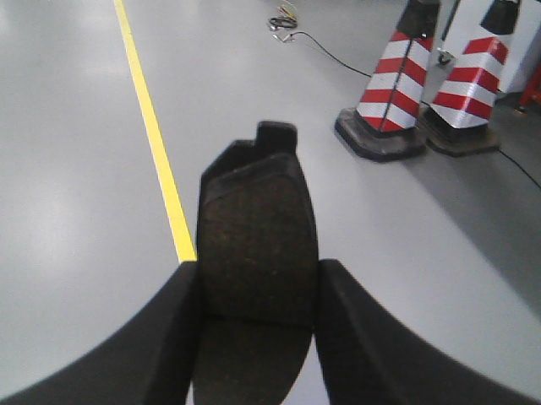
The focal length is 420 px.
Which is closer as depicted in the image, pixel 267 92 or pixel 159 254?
pixel 159 254

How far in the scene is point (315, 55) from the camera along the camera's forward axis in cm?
256.6

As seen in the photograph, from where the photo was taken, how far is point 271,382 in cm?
14.9

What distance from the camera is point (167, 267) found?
4.242ft

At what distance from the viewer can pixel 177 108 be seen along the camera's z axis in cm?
196.6

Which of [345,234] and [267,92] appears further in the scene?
[267,92]

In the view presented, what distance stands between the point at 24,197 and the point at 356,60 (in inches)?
77.68

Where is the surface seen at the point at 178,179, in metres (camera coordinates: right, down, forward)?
(-0.314, -0.019, 1.598)

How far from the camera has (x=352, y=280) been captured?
0.122 m

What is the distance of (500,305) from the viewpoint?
52.27 inches

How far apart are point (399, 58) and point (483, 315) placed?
100.0cm

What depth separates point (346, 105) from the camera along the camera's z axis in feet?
7.052

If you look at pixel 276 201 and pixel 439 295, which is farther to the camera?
pixel 439 295

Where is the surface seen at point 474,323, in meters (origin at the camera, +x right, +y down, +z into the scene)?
(0.650, 0.424, 1.269)

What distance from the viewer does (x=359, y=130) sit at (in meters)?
1.884

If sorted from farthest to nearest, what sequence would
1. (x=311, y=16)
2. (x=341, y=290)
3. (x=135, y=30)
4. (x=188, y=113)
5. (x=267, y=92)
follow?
1. (x=311, y=16)
2. (x=135, y=30)
3. (x=267, y=92)
4. (x=188, y=113)
5. (x=341, y=290)

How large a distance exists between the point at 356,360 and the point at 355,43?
2.904 m

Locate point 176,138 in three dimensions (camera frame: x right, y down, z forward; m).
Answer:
(-0.363, -0.197, 1.792)

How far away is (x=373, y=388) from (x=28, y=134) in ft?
6.295

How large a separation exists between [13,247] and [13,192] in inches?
10.18

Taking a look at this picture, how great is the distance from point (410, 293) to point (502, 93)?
5.044ft

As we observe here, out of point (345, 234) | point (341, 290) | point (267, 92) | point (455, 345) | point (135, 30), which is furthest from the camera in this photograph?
point (135, 30)

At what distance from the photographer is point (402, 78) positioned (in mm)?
1695
